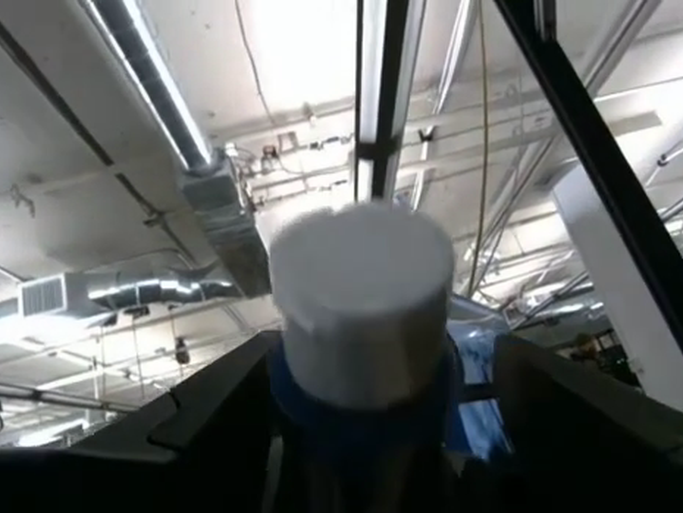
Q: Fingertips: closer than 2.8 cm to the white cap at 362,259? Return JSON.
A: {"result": false}
